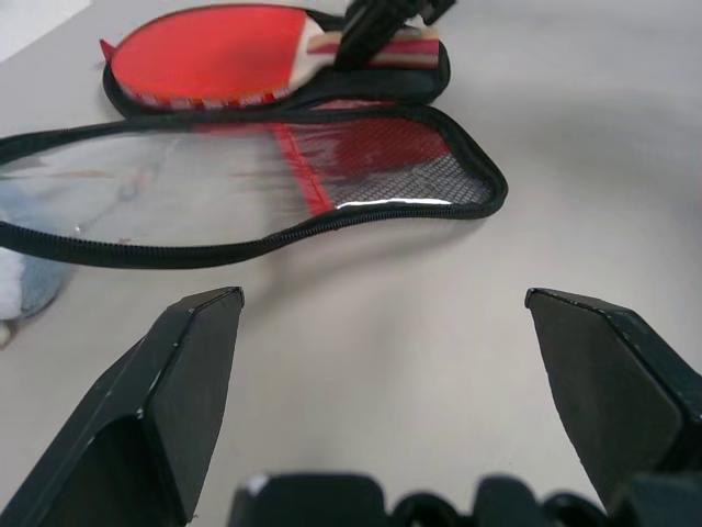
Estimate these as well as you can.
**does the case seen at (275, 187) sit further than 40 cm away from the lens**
no

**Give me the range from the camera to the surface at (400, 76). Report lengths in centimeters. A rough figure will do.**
~31 cm

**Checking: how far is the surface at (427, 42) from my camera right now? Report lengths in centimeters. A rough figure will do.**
~31 cm

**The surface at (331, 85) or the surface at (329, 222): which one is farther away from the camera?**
the surface at (331, 85)

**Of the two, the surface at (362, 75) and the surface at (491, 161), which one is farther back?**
the surface at (362, 75)

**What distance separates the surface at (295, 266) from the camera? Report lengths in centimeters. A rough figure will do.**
~22 cm

